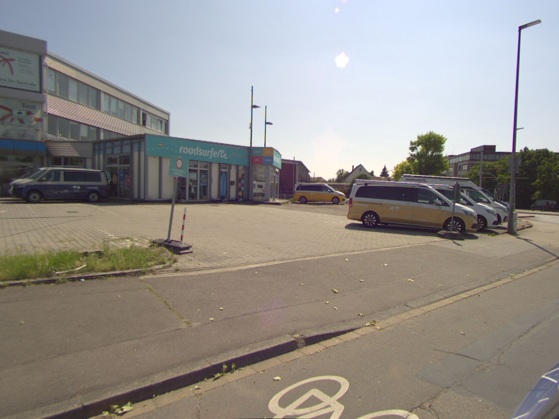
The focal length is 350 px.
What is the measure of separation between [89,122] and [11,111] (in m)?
8.19

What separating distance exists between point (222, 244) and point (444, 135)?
222ft

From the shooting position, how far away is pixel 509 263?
8.78m

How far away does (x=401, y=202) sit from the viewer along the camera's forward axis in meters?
14.2

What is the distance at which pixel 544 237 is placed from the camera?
1444cm

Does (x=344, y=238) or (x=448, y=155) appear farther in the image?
(x=448, y=155)

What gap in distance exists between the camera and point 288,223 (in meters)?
14.2

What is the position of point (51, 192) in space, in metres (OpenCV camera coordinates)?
(-12.98, -0.90, 19.52)

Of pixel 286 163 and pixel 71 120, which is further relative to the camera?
pixel 286 163

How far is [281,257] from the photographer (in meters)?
7.46

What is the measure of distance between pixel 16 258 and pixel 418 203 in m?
13.0

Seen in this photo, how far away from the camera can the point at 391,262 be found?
778 centimetres

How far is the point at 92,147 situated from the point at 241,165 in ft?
37.3

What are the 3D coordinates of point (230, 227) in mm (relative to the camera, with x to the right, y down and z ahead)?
(-1724, 601, 12034)

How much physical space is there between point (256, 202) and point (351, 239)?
1793 cm

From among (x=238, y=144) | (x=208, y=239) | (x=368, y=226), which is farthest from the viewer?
(x=238, y=144)

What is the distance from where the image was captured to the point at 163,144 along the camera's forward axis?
2241 cm

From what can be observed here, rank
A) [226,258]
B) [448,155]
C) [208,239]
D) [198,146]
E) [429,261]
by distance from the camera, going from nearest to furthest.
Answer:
[226,258], [429,261], [208,239], [198,146], [448,155]

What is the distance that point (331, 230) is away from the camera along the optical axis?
12.6 m

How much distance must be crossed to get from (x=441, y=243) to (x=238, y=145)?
64.5 feet

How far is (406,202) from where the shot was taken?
46.4 ft

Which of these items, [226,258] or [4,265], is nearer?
[4,265]

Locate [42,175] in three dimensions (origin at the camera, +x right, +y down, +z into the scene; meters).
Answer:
(-13.32, -1.84, 19.26)
